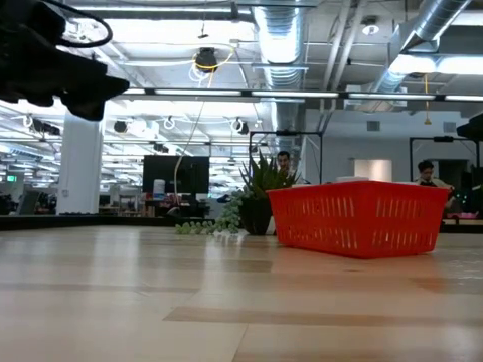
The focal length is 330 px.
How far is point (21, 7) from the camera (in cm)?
35.0
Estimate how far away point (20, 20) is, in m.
0.348
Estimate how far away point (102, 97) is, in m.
0.385
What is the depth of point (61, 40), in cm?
40.9
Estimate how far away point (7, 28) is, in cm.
34.6
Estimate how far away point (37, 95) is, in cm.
37.5
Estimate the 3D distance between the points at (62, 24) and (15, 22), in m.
0.053
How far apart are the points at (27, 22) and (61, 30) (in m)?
0.041
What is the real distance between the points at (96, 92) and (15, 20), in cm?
9.9
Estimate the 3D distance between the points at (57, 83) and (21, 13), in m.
0.095
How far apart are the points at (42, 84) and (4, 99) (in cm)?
9.4
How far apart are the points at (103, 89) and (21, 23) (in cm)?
9.7
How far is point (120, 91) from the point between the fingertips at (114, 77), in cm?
2.4
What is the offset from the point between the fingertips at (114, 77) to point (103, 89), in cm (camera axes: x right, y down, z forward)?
-2.5, 0.7, 2.2
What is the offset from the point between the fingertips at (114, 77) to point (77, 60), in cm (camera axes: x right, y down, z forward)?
-2.3, -0.9, -2.7
